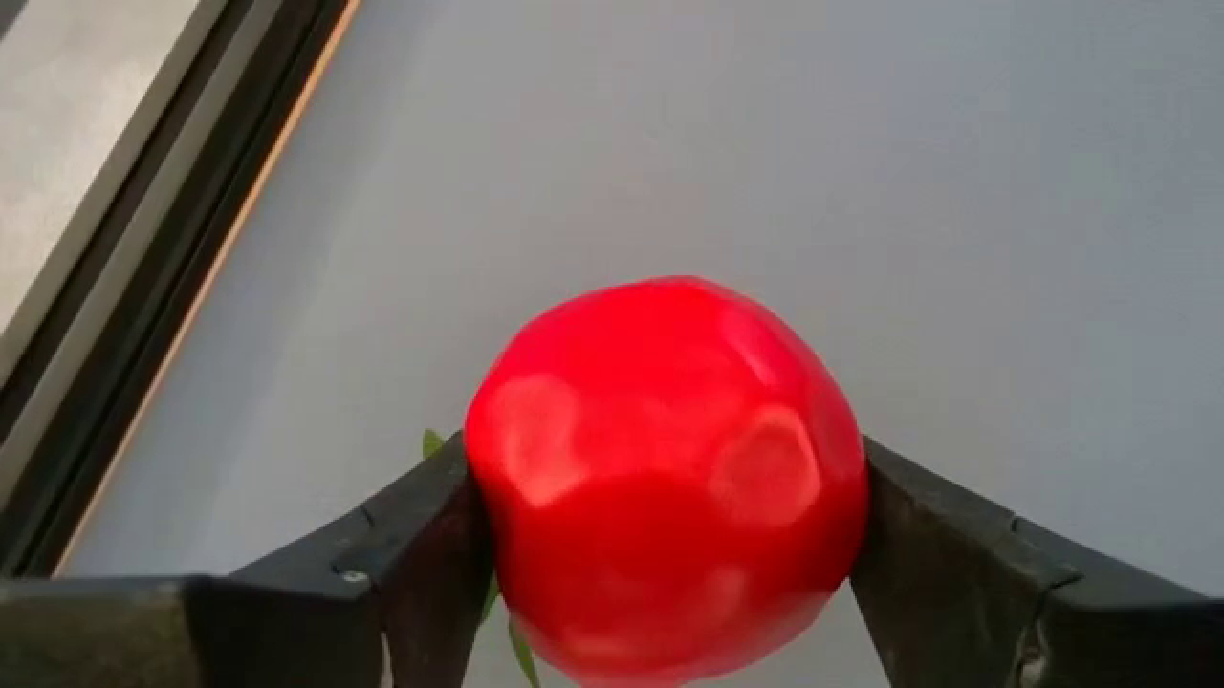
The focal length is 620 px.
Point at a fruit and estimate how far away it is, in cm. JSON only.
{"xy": [664, 442], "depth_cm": 7.9}
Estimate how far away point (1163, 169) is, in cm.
16.1
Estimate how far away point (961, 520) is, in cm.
7.1
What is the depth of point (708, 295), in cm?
9.3
